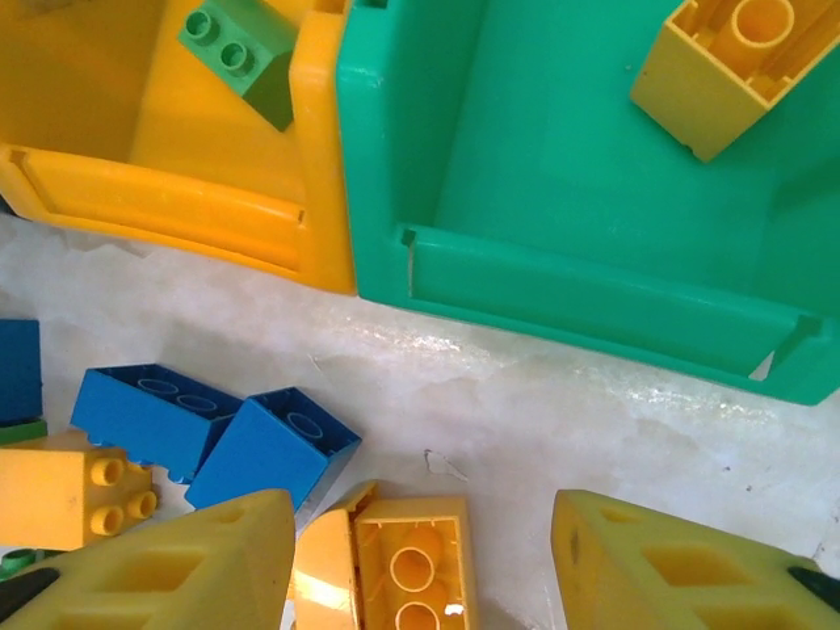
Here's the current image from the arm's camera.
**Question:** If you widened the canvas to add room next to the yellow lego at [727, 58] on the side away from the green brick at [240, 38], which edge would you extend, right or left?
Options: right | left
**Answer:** right

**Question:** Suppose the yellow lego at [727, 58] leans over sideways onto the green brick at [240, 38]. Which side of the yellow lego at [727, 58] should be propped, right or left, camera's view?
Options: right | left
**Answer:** left

